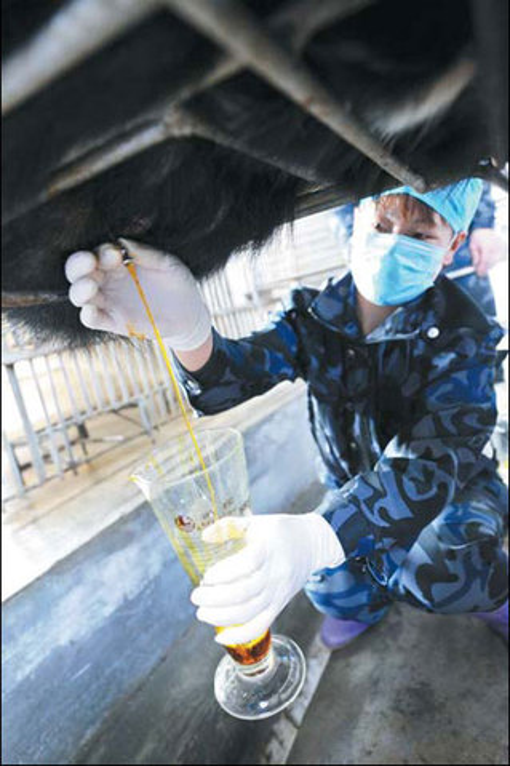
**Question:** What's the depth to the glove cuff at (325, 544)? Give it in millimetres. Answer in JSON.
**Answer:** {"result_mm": 746}

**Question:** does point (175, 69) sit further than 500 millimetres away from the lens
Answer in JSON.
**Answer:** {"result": false}

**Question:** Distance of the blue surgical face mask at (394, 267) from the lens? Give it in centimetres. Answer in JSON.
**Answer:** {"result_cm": 88.4}

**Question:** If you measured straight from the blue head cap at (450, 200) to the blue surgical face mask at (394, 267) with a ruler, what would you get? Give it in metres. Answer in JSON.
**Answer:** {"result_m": 0.129}

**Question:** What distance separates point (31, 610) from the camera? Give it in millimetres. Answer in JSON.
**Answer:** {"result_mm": 1001}

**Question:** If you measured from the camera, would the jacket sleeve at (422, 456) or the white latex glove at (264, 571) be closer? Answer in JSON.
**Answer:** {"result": "white latex glove"}

